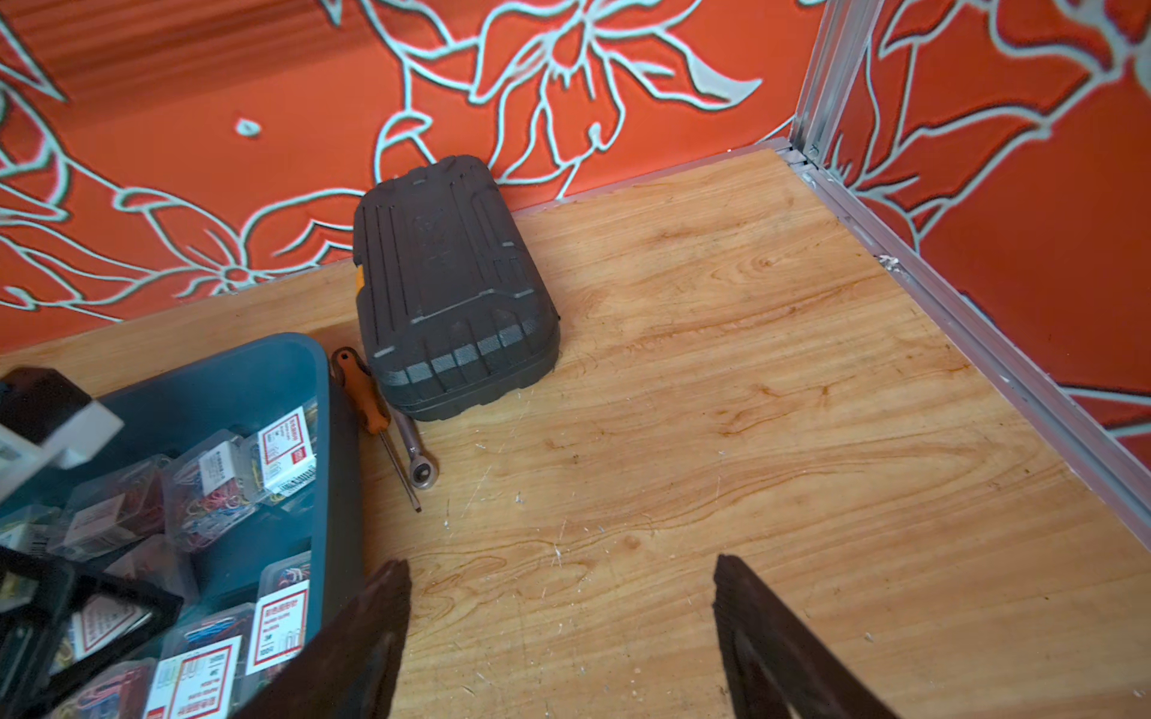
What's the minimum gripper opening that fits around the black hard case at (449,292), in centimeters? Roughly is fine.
14 centimeters
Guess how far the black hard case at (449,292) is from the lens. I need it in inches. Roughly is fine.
12 inches
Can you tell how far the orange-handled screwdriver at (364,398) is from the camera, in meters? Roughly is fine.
0.33 meters
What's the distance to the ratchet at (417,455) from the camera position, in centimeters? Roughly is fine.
30 centimeters
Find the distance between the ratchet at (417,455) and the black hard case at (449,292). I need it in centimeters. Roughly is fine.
12 centimeters
